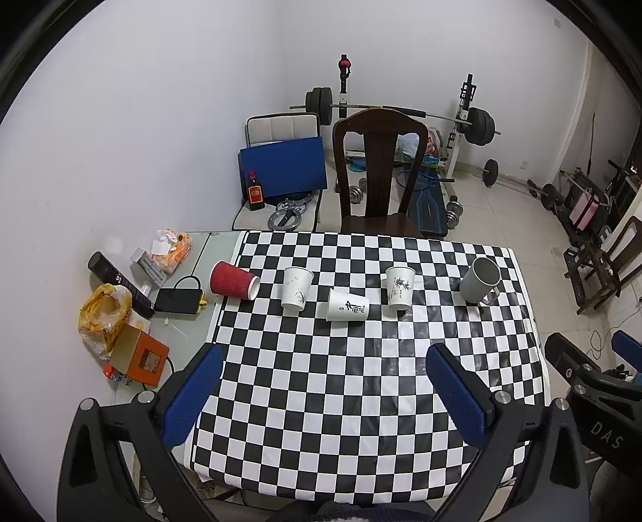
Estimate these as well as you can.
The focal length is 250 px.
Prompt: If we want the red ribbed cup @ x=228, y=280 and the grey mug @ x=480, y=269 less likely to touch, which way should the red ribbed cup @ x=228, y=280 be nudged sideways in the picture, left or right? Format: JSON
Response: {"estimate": "left"}

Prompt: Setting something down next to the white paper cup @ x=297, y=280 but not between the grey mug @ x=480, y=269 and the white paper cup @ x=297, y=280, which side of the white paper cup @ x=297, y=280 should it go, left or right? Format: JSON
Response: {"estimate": "left"}

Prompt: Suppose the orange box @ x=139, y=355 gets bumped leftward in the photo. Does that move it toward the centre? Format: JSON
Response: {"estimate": "no"}

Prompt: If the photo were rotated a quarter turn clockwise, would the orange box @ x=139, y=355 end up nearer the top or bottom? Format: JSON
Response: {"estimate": "top"}

